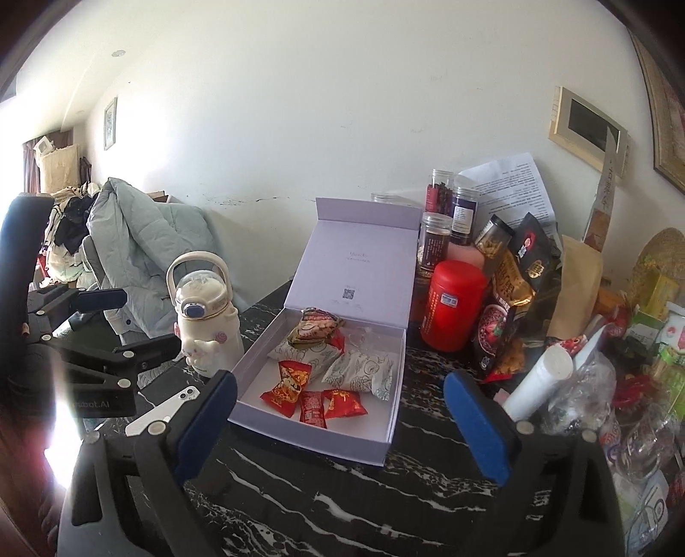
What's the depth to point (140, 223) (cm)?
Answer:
67.8 cm
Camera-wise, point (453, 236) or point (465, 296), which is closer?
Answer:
Point (465, 296)
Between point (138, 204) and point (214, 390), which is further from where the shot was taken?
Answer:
Point (138, 204)
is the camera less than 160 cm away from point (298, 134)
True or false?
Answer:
True
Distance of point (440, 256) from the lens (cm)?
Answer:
46.9 cm
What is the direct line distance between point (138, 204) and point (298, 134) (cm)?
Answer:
60.5 cm
